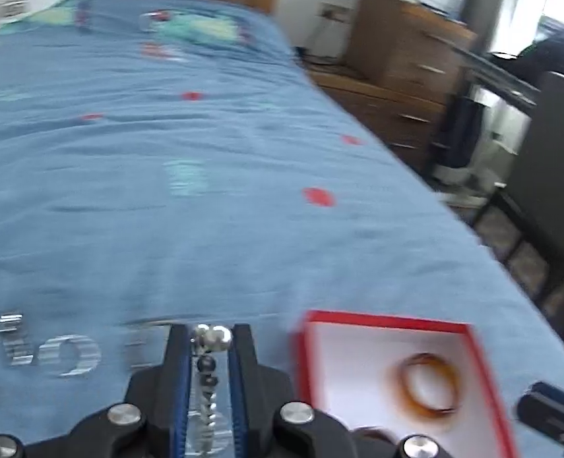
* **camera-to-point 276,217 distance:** 21.3 inches
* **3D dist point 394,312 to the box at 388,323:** 2.2 inches
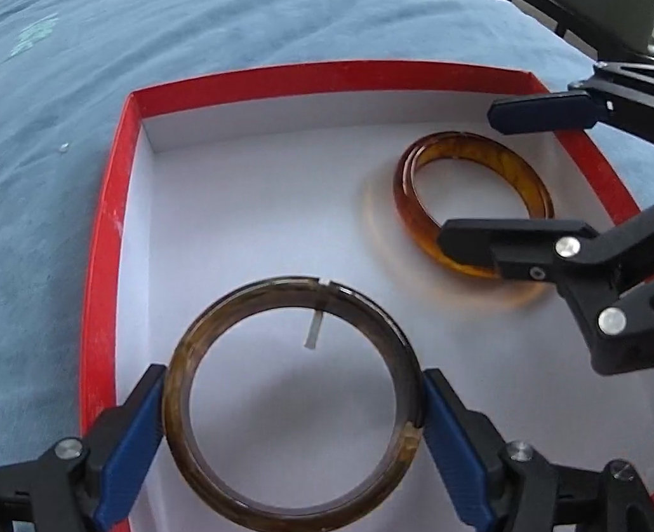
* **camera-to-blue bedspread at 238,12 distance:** 9.7 inches
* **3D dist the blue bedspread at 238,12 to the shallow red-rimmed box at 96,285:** 9.8 inches
